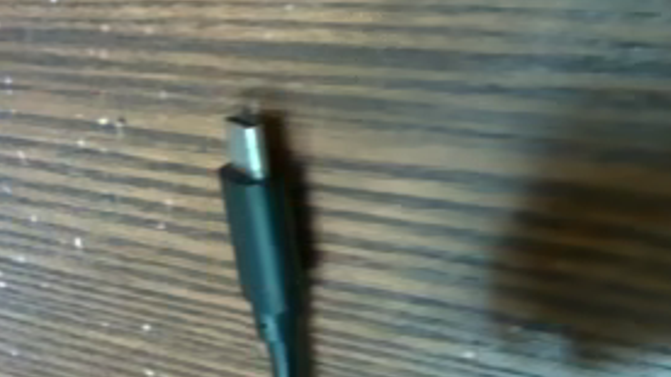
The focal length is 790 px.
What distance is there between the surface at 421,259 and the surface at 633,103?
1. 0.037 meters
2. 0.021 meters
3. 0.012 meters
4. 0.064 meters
1
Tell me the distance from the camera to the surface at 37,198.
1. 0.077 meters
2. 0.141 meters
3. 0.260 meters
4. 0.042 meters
2
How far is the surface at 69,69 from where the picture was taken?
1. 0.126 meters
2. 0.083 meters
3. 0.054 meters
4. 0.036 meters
1
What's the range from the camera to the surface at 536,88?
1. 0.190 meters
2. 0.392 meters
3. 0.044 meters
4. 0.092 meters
4
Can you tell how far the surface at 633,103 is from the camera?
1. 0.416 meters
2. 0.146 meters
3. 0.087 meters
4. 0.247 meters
3
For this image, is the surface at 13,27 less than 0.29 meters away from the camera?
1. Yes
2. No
1
